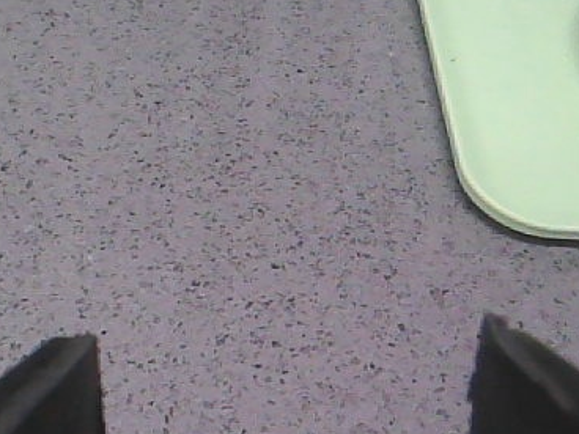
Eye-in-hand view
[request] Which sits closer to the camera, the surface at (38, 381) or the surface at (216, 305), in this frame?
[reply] surface at (38, 381)
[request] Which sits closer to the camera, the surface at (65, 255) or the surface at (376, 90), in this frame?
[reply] surface at (65, 255)
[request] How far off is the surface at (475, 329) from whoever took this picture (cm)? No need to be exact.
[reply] 29
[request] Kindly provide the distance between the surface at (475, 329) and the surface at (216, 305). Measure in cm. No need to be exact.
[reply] 10
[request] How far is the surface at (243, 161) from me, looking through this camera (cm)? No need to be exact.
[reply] 33
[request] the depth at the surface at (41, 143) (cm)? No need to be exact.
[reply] 32
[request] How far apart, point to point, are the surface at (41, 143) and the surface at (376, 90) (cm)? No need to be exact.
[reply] 16
